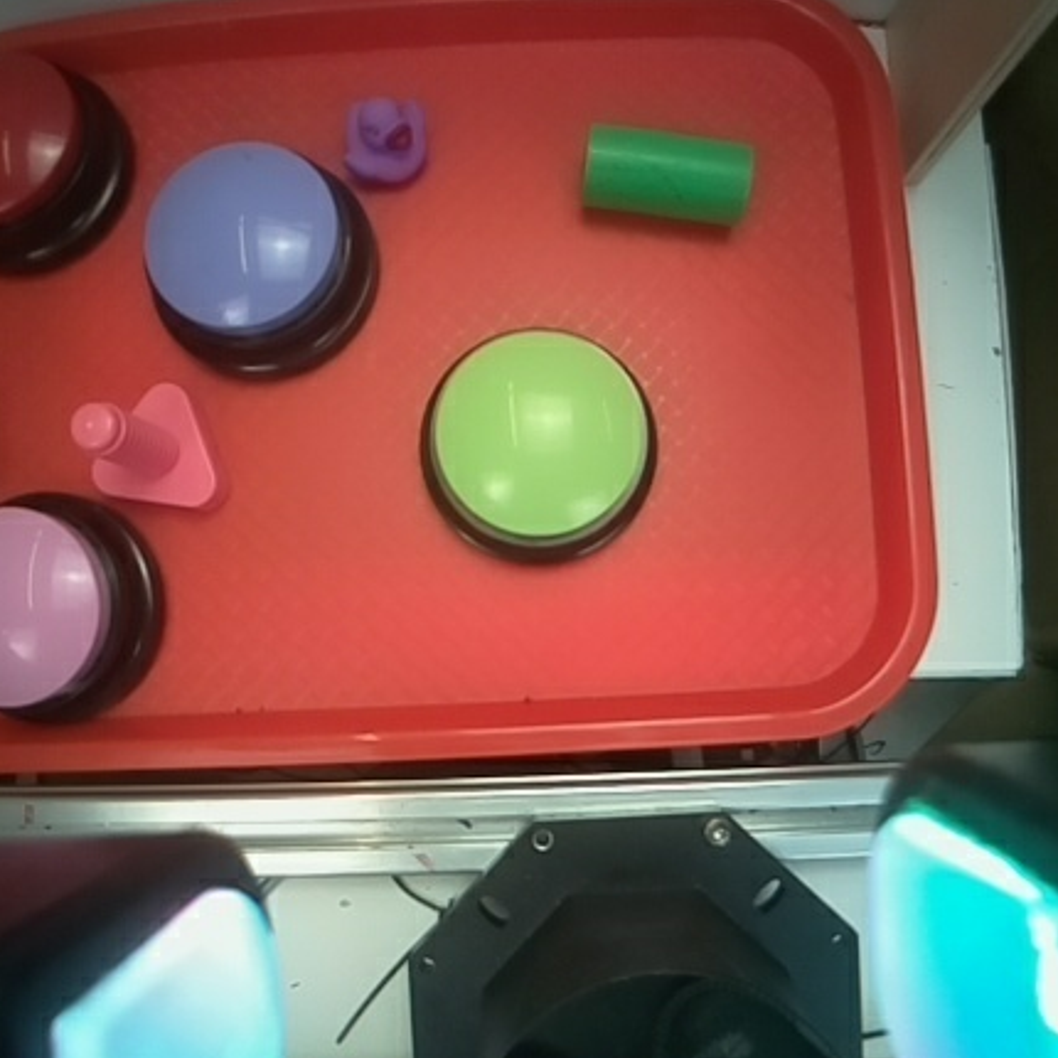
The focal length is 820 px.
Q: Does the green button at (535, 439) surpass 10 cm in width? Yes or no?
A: No.
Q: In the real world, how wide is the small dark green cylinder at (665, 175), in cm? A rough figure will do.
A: 3
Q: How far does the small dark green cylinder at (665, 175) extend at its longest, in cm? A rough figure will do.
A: 6
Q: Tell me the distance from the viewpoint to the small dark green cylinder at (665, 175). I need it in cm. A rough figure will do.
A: 29
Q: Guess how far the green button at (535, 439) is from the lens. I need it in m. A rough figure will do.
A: 0.28
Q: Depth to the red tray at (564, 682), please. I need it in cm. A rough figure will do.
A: 30
